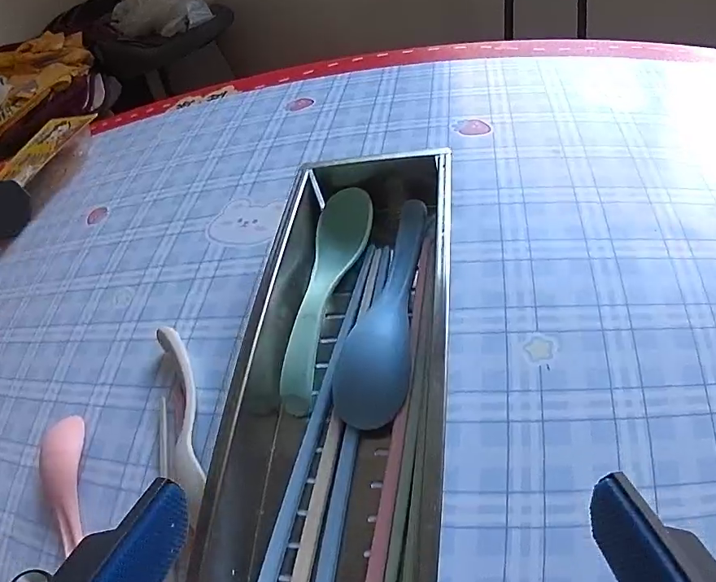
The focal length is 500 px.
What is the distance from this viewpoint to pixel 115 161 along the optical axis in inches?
19.86

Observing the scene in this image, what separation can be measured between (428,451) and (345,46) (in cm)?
121.3

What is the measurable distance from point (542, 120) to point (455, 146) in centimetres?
7.7

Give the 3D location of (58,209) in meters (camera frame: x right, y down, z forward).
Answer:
(-0.329, -0.095, 0.475)

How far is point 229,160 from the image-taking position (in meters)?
0.428

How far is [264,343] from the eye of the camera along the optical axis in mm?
238

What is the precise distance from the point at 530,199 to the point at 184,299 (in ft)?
0.778

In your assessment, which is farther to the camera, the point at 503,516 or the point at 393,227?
the point at 393,227

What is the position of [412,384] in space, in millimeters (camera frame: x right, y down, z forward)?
(26, 44, 234)

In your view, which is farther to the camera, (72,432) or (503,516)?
(72,432)

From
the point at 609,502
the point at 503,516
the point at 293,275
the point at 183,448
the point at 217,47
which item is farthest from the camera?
the point at 217,47

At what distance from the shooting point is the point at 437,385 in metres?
0.193

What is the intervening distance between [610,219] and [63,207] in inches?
20.39

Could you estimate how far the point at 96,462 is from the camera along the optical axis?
255mm

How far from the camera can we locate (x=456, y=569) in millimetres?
179

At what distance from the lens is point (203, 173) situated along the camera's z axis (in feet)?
1.398

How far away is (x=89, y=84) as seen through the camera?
2.710 feet

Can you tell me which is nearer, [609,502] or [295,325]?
[609,502]

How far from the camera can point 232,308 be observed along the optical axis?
30.7 cm

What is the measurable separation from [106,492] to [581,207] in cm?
33.4

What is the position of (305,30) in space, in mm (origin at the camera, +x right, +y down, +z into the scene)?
(-140, -666, 1150)

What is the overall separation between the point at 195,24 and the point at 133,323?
88.7cm

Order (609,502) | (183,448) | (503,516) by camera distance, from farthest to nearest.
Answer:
1. (183,448)
2. (503,516)
3. (609,502)
